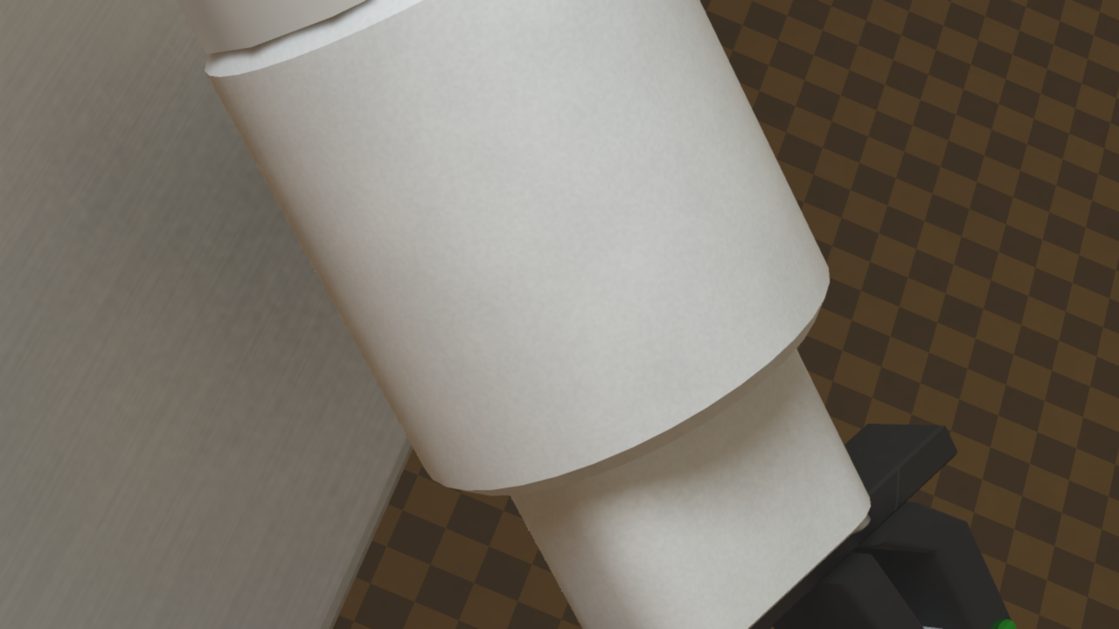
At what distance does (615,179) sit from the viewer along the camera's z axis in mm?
339

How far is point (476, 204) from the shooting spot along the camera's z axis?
1.105ft

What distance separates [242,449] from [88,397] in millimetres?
44

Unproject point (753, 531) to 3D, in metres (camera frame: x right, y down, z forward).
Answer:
(0.029, 0.032, 0.375)

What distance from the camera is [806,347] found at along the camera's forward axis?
1.83 meters

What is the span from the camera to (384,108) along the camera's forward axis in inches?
13.12

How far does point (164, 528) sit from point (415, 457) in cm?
101.4

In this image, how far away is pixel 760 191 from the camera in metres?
0.36

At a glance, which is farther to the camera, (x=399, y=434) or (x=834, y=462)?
(x=399, y=434)

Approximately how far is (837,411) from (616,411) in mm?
1469

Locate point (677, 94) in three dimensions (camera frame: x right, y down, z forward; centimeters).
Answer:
(1.6, -3.0, 34.5)

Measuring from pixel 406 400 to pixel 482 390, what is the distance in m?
0.02

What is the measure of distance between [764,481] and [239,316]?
1.206 ft

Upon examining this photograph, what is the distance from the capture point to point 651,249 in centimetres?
34.2

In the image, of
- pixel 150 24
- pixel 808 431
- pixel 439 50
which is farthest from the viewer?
pixel 150 24

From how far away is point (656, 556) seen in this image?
36.6 cm

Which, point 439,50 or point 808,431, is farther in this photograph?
point 808,431

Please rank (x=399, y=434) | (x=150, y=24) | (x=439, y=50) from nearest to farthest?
1. (x=439, y=50)
2. (x=399, y=434)
3. (x=150, y=24)

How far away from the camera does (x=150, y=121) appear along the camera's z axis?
2.480ft

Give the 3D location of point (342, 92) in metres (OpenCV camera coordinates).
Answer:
(-0.029, -0.030, 0.334)

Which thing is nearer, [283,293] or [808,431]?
[808,431]

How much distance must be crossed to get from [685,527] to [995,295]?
5.158 feet

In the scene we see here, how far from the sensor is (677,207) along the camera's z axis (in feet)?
1.13
